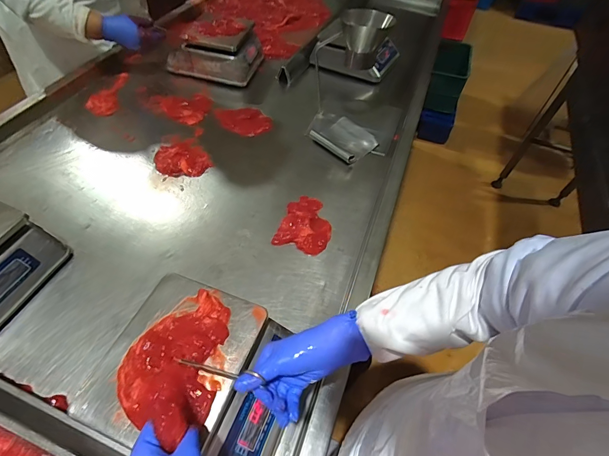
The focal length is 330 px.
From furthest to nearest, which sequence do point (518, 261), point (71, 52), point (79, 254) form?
point (71, 52) > point (79, 254) > point (518, 261)

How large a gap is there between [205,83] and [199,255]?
0.662m

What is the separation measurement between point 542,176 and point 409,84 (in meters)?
1.375

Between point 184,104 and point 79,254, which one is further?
point 184,104

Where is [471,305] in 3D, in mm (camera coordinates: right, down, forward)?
(186, 86, 368)

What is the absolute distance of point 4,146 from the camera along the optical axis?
86.4 cm

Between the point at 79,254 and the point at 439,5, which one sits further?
the point at 439,5

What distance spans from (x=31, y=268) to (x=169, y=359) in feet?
1.272

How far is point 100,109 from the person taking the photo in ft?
3.147

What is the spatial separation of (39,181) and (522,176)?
234.0 cm

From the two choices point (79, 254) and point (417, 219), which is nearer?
point (79, 254)

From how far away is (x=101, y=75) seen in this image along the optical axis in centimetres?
107.9

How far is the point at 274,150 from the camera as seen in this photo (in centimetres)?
90.6

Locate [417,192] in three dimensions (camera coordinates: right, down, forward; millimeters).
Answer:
(639, -198, 1862)

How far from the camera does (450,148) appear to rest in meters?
2.283

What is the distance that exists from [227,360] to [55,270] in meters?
0.467

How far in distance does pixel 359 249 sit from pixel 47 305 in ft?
2.098

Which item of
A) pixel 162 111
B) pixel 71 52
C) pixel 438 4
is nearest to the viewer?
pixel 162 111

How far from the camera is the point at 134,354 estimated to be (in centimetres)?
45.6

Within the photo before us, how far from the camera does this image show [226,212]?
2.559 feet

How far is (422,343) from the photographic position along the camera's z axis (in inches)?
15.21

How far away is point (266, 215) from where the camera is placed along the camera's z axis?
0.773 m

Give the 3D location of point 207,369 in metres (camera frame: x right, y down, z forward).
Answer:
(-0.131, 0.190, 0.443)
